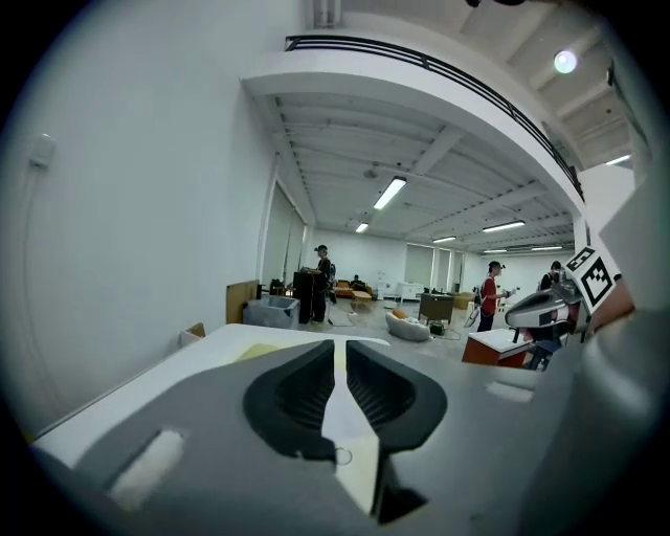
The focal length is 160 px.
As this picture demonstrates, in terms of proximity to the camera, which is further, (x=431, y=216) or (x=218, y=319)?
(x=431, y=216)

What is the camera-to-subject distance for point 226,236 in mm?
1158

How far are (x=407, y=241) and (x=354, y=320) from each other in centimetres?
299.9

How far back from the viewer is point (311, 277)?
3.098 metres

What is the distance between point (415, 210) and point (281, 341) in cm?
413.8

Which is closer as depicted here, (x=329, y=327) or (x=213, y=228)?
(x=213, y=228)

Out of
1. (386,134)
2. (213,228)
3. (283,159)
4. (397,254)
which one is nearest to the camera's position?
(213,228)

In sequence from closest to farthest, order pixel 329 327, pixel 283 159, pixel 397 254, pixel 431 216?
1. pixel 283 159
2. pixel 329 327
3. pixel 431 216
4. pixel 397 254

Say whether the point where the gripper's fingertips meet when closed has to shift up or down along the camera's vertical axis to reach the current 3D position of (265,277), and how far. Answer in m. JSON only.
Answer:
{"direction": "down", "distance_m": 0.162}

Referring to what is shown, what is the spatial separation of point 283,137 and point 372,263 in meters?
3.928

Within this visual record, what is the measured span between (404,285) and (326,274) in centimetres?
285.5

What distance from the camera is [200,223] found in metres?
0.842

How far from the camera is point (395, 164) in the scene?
2.069m

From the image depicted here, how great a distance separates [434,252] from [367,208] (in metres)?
2.699

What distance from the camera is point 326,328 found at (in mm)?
3002

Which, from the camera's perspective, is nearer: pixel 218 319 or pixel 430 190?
pixel 218 319

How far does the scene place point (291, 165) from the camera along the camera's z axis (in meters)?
2.203

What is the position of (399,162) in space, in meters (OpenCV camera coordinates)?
(0.914, -1.507, 2.003)

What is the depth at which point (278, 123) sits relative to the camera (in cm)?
139.9

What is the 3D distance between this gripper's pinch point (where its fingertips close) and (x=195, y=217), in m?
1.189

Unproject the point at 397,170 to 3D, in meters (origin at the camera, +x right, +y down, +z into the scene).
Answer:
(0.846, -1.341, 1.957)

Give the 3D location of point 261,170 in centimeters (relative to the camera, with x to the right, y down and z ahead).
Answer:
(-85.3, -106.8, 152.1)

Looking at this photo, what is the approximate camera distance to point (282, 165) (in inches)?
81.83

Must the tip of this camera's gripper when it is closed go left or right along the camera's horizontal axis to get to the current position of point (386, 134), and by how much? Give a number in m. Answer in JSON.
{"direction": "right", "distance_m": 0.576}

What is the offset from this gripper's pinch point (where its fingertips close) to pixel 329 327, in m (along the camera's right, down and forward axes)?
(-0.169, 1.211, 2.971)

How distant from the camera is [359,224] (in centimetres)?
450.1

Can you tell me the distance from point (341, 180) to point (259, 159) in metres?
1.720
